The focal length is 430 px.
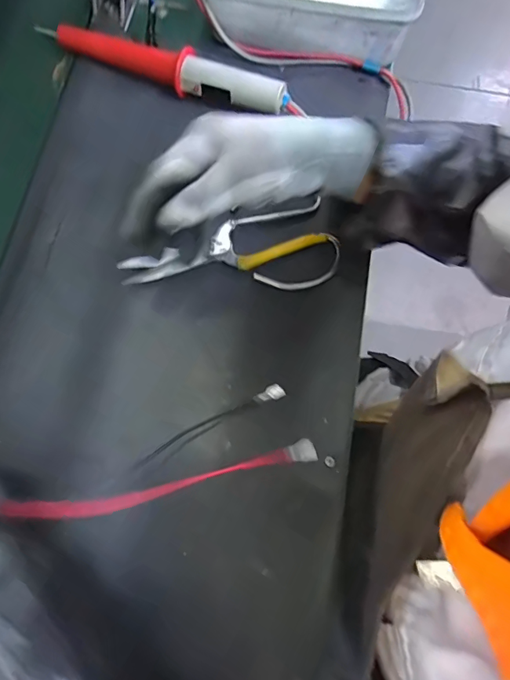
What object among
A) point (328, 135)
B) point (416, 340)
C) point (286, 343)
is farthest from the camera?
point (416, 340)

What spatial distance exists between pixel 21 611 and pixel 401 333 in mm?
1136

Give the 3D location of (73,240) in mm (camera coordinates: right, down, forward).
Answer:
(-170, -94, 403)

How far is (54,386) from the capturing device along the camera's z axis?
36.8 centimetres

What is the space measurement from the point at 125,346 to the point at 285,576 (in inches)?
9.16

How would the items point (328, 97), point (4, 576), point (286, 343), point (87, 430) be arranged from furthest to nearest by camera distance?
point (328, 97) > point (286, 343) > point (87, 430) > point (4, 576)

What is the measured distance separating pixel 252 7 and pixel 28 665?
1.806ft

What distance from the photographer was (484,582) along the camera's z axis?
17.3 centimetres

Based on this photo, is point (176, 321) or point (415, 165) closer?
point (415, 165)

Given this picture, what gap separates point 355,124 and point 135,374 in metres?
0.263

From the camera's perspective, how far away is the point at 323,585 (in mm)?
332

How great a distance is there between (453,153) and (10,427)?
1.318 feet

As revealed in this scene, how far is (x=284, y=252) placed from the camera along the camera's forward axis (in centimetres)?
41.4

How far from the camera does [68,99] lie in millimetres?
454

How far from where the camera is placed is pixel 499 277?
0.349 metres

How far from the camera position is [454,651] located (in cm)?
18.4

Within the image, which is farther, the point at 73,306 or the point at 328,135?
the point at 73,306

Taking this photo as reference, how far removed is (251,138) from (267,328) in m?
0.172

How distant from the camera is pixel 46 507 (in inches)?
11.81

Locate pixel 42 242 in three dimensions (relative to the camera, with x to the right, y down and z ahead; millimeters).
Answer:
(-201, -92, 407)

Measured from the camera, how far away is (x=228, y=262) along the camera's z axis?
407 mm

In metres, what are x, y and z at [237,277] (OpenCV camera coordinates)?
(-0.016, -0.059, 0.404)
